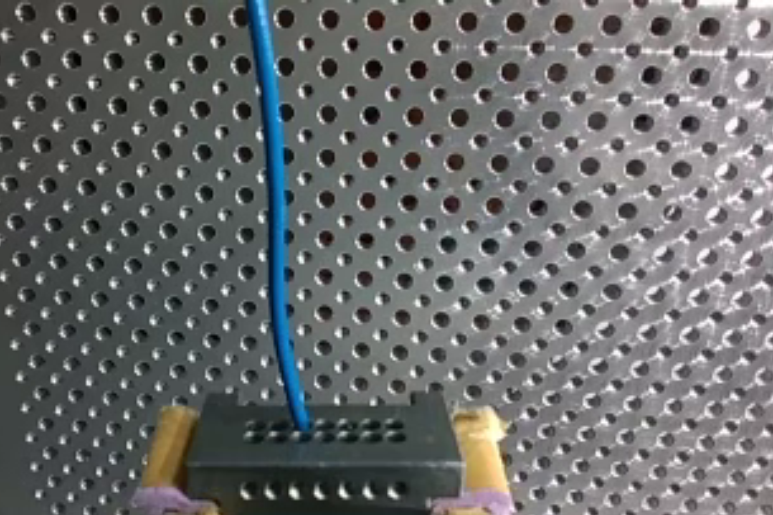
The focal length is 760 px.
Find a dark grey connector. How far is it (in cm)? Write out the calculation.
Location: (315, 460)
Edge pixels: (186, 456), (459, 456)
Span in pixels = 459 − 186 = 273 px
Real span ≈ 4.1 cm
Distance from the camera = focal length × real span ÷ span in pixels = 760 × 4.1 ÷ 273 = 11.4 cm
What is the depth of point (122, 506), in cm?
46.1
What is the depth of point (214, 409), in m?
0.127
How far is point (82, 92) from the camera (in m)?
0.363
